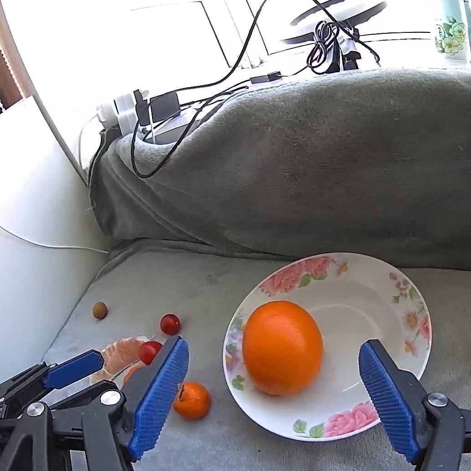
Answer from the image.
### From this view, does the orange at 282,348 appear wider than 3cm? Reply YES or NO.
YES

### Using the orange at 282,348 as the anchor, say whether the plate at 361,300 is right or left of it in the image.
right

